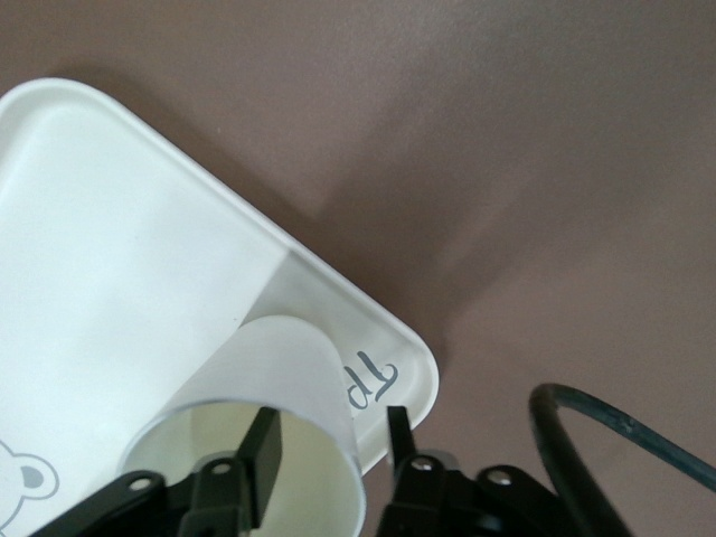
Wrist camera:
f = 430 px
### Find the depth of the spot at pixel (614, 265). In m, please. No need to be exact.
0.20 metres

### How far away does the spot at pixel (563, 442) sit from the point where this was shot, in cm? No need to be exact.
9 centimetres

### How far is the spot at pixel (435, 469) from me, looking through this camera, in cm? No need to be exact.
11 centimetres

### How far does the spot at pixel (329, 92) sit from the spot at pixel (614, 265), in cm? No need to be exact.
15 centimetres

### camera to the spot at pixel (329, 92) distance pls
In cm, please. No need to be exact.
17 centimetres

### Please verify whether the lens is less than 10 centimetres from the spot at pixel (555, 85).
No

